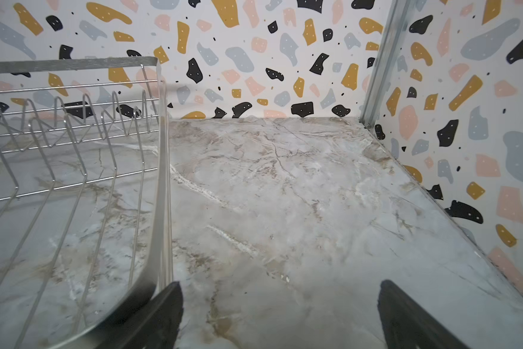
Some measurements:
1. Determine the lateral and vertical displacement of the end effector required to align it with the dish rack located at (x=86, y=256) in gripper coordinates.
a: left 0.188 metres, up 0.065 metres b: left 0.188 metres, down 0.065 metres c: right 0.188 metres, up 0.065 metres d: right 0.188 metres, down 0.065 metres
b
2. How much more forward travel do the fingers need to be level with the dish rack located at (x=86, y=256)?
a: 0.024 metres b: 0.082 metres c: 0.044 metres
b
